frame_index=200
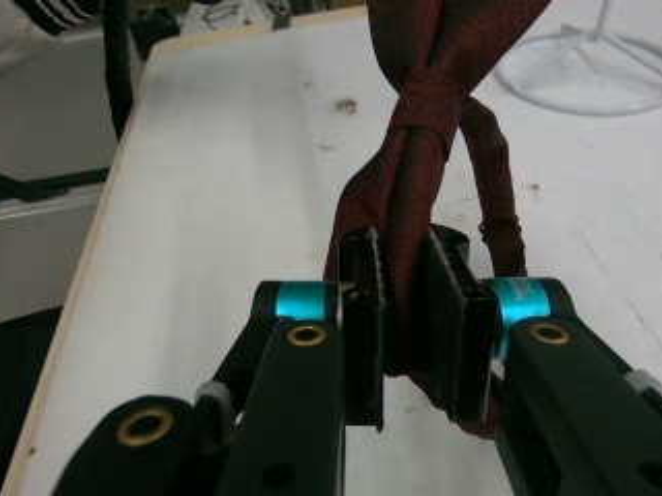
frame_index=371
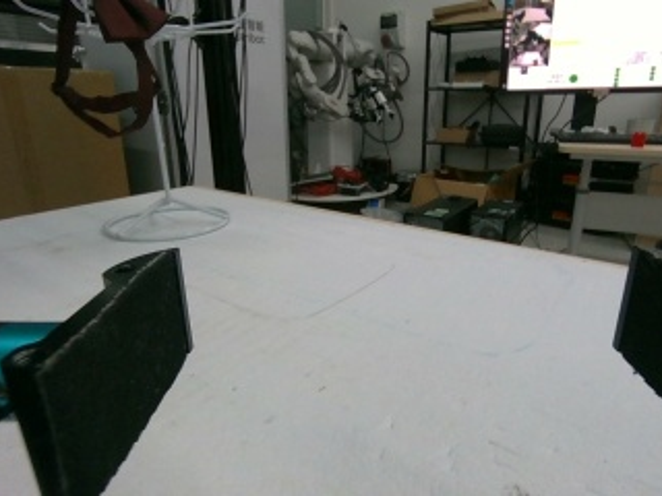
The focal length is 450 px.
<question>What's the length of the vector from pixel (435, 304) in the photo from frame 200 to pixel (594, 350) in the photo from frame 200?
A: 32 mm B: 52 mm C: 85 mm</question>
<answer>A</answer>
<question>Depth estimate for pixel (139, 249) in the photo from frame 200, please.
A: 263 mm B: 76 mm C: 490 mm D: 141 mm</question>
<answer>A</answer>
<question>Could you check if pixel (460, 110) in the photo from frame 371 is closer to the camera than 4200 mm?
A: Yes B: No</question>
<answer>A</answer>
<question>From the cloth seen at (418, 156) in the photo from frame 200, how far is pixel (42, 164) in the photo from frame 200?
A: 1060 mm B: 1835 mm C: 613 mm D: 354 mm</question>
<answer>B</answer>
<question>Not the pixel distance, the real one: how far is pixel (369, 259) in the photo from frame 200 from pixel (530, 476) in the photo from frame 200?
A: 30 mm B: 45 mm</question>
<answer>B</answer>
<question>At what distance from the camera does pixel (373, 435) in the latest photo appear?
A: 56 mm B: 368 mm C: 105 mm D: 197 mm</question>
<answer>D</answer>
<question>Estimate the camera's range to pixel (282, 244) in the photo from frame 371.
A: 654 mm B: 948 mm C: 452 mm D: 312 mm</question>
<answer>C</answer>
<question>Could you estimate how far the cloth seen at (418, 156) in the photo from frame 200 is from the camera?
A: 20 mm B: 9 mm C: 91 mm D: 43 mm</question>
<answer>C</answer>
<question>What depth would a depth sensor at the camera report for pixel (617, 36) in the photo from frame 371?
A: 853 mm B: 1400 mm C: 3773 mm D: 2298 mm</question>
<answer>B</answer>
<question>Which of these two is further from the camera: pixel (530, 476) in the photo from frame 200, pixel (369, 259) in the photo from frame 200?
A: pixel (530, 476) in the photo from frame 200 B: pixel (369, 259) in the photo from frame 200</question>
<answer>B</answer>
